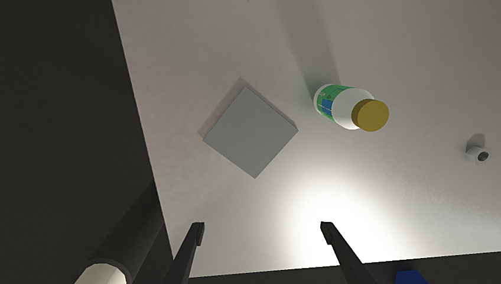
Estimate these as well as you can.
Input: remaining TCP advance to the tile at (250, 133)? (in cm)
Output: 20.2 centimetres
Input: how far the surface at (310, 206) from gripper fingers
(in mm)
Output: 267 millimetres
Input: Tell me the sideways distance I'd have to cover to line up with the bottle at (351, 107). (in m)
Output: 0.097 metres to the right
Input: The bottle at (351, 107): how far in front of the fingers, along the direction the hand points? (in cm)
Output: 11.2 centimetres
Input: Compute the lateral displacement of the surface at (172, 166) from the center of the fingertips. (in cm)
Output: 12.6 centimetres to the left
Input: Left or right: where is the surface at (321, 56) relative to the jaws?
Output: right
